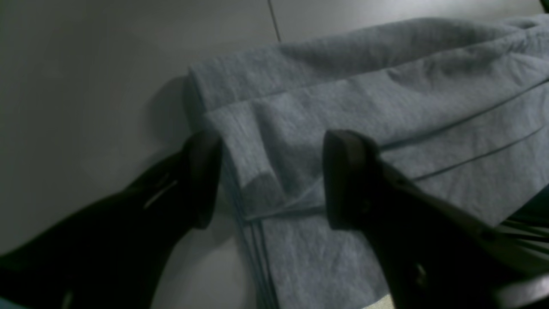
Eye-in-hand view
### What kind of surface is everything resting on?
It is resting on a smooth, plain, dark grey surface.

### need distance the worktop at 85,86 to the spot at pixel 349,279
About 21.6 centimetres.

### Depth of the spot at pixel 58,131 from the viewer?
About 12.4 centimetres.

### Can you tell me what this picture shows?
A folded piece of grey cloth lies on a smooth grey surface, with two dark gripper fingers reaching in over it from the bottom of the view.

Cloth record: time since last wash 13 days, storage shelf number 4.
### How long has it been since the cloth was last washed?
It was last washed 13 days ago.

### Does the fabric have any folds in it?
Yes, it does.

